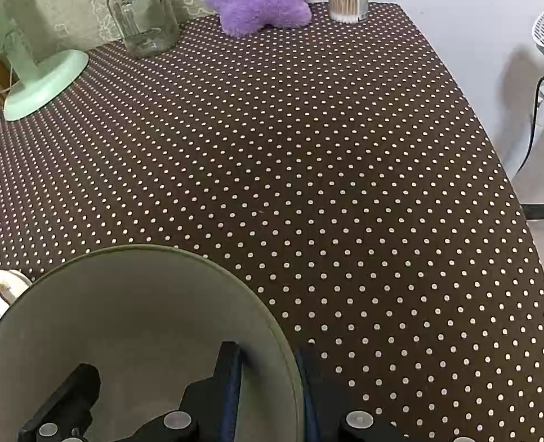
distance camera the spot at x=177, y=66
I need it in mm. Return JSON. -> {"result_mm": 399}
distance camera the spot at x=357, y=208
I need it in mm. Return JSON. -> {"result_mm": 247}
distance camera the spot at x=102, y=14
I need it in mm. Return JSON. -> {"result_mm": 470}
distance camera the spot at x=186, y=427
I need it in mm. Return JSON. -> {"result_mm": 67}
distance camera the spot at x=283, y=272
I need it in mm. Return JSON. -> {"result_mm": 226}
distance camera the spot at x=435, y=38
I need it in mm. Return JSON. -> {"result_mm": 521}
